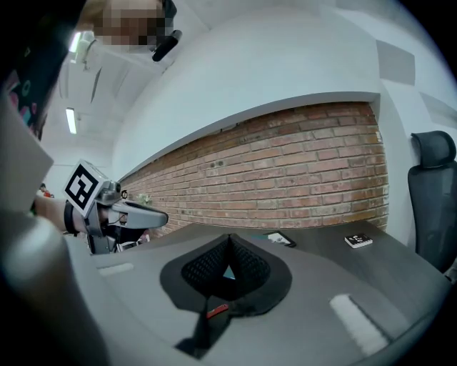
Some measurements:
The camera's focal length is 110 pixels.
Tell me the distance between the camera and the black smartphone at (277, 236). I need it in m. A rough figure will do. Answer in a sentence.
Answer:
Seen from the camera, the black smartphone at (277, 236) lies at a depth of 0.45 m.
